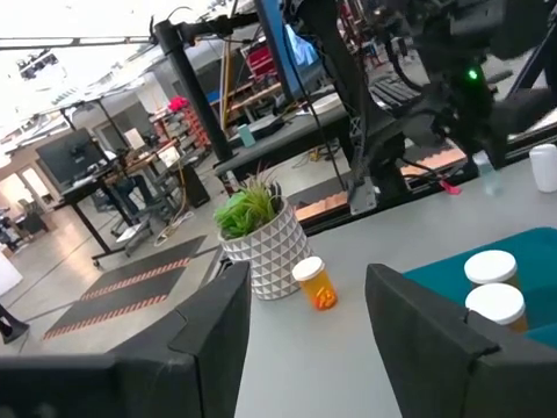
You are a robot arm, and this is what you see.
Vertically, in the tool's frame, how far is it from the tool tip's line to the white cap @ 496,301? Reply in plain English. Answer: In the wrist camera image, the vertical offset of the white cap @ 496,301 from the gripper's pointing line is 0.125 meters down.
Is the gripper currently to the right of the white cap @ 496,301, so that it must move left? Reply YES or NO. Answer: NO.
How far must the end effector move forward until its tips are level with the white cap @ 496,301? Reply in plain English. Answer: Ignoring sideways offset, the white cap @ 496,301 is ahead of the fingertips along the gripper's axis by 0.178 meters.
